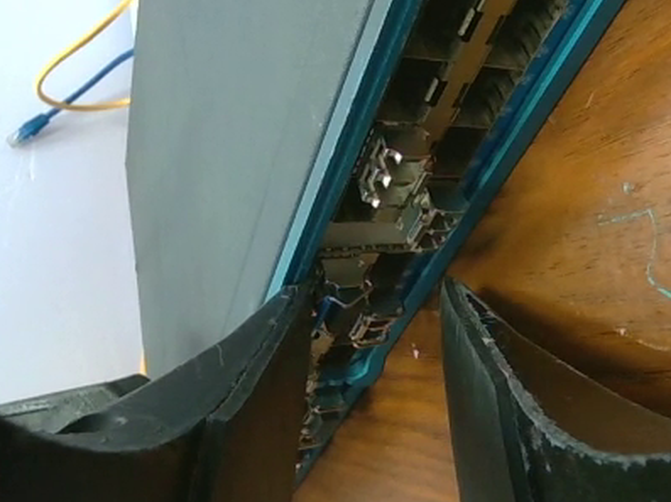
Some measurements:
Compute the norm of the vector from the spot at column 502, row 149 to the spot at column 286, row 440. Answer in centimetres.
6.9
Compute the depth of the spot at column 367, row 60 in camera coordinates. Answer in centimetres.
10.1
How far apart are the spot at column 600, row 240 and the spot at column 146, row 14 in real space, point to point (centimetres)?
30.8
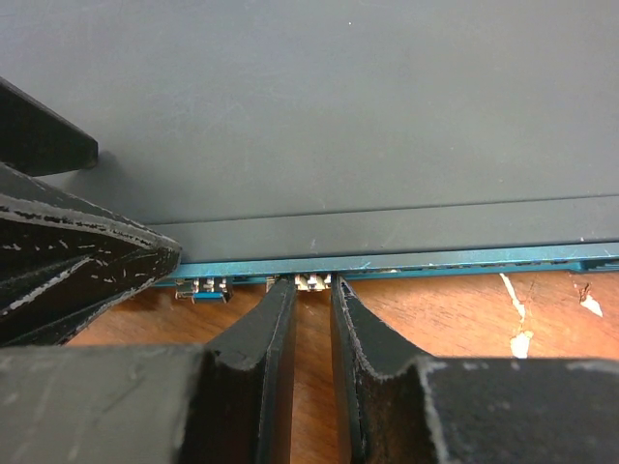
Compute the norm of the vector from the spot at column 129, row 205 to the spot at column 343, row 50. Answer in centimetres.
10.5
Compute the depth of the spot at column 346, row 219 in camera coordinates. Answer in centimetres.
13.5
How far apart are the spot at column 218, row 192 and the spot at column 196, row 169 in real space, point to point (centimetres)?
1.4
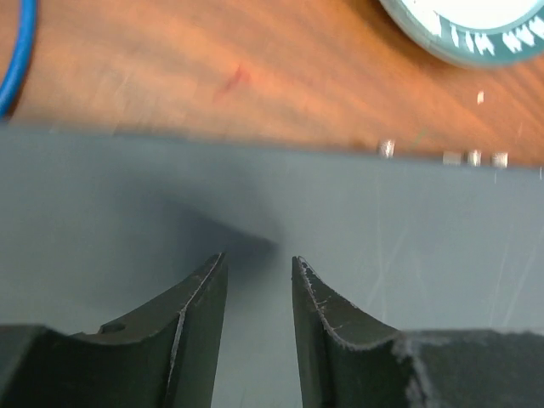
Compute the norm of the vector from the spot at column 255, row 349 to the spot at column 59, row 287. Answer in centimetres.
9.6
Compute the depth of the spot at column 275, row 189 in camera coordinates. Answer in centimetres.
16.1
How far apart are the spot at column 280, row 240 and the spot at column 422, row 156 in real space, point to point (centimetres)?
13.0
